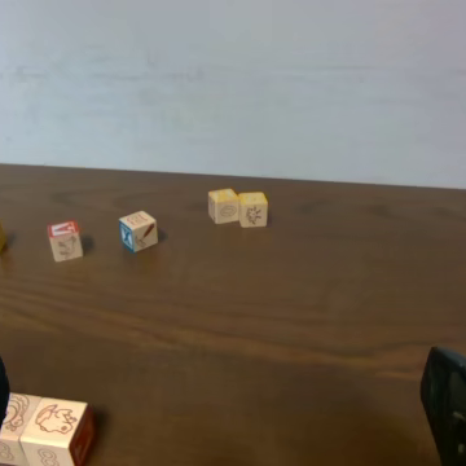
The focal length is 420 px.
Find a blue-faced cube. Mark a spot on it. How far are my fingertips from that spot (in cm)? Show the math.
Where the fingertips would meet: pixel (205, 385), depth ≈ 9.5 cm
Blue-faced cube: pixel (139, 225), depth ≈ 43.1 cm
Ahead = object depth - fingertip depth = 43.1 - 9.5 = 33.6 cm
Right of the fingertips ≈ -6.8 cm
Down from the fingertips ≈ -4.0 cm
Distance = sqrt(ahead^2 + right^2 + down^2) = sqrt(33.6^2 + (-6.8)^2 + (-4.0)^2) = 34.5 cm
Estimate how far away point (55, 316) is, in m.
0.363
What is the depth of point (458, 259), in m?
0.421
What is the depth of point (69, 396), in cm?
29.1
